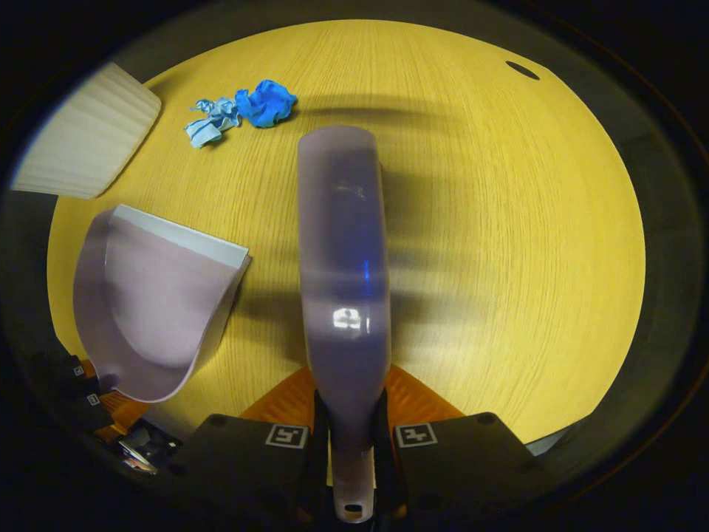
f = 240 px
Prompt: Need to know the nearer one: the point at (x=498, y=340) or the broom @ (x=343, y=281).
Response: The broom @ (x=343, y=281).

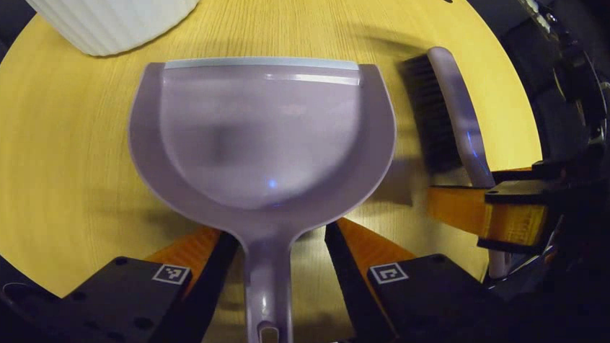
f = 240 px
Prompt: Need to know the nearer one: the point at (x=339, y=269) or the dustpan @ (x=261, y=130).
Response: The point at (x=339, y=269).

